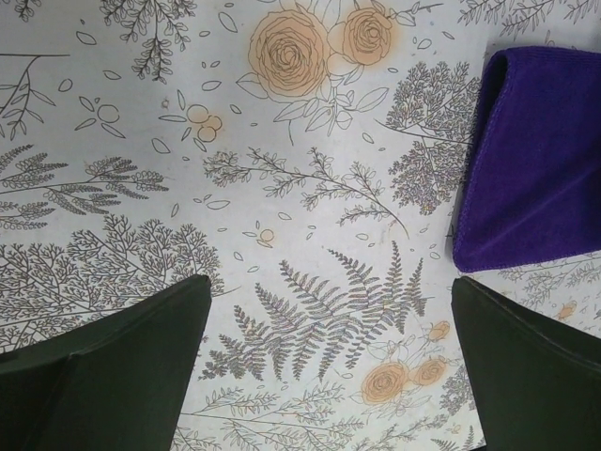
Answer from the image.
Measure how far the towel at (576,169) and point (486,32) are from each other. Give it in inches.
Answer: Roughly 4.9 in in a straight line.
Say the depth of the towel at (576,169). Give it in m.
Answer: I'd estimate 0.266 m.
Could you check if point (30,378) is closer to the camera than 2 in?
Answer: no
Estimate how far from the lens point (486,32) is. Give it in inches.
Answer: Point (486,32) sits about 8.5 in away.
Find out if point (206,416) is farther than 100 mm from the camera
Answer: yes
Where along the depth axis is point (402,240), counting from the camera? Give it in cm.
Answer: Depth: 25.4 cm.
